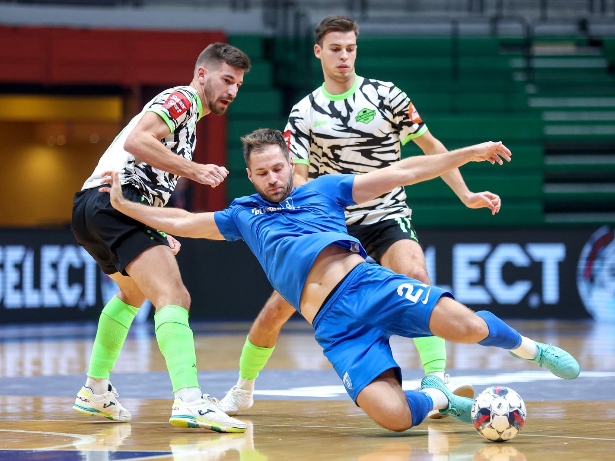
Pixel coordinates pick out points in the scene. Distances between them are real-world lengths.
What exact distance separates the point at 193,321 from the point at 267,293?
1.15 m

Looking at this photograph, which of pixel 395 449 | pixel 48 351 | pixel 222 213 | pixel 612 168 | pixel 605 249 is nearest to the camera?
pixel 395 449

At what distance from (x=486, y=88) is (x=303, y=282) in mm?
22661

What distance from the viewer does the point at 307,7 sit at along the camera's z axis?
33.1 meters

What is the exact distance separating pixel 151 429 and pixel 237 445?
3.83 ft

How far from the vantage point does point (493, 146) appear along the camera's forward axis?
9.01 metres

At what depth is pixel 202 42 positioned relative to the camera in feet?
102

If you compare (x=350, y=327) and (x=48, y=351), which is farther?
(x=48, y=351)

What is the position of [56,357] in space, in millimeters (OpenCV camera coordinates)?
(-2265, 1146, 17226)

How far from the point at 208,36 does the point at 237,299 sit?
23.0 ft

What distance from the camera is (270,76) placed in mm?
31221

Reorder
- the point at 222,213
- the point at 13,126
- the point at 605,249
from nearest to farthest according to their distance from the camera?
the point at 222,213
the point at 605,249
the point at 13,126

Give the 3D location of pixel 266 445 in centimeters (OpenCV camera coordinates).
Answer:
(-18, 92, 820)

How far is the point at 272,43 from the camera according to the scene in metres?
31.9

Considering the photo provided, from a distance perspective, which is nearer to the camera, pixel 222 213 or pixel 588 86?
pixel 222 213

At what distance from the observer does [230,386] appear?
12.9m

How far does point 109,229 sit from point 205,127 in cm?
2091

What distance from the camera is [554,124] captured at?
3100 cm

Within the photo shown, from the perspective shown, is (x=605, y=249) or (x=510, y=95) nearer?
(x=605, y=249)

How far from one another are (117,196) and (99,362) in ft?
4.48

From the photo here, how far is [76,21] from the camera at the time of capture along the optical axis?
3107cm

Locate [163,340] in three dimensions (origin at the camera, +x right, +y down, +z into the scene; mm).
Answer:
(-691, 526, 9143)

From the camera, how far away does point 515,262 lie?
24695mm
